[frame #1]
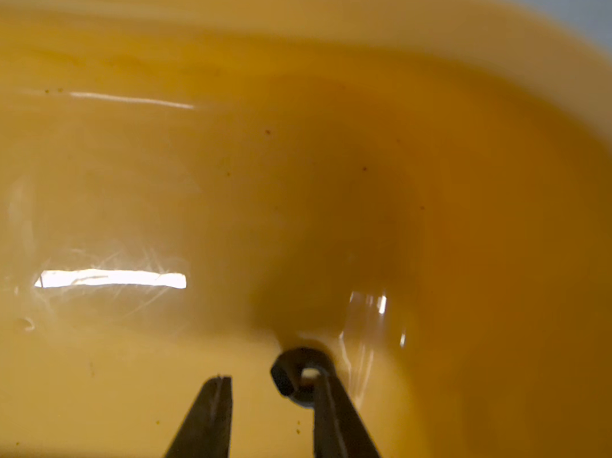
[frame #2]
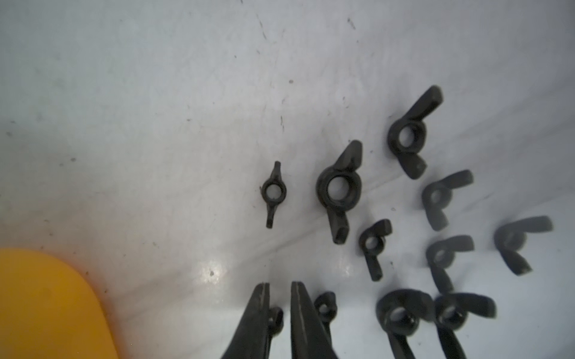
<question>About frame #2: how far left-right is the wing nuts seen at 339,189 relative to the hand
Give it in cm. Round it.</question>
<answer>3 centimetres to the right</answer>
